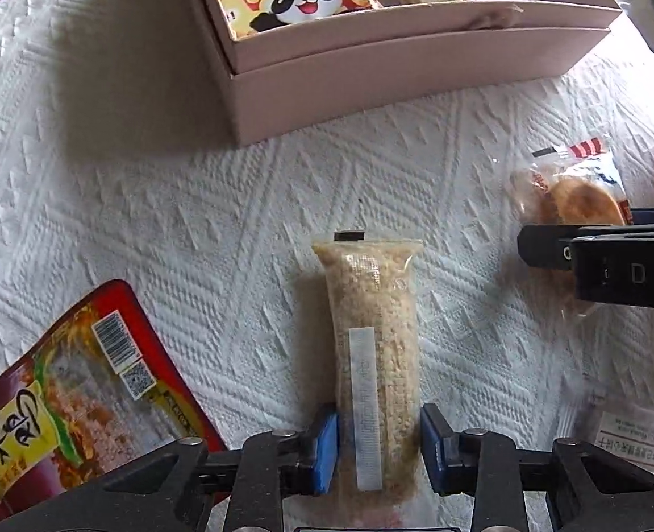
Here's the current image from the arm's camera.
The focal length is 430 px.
1. Could you figure out which of the point at column 478, row 293 and the point at column 105, row 479 is farther away?
The point at column 478, row 293
2. Say how far the point at column 80, row 350 is from the point at column 478, row 293. In cm, please. Round it.
17 cm
3. Give me the depth of the point at column 80, row 350. In cm, please. Round it.
15 cm
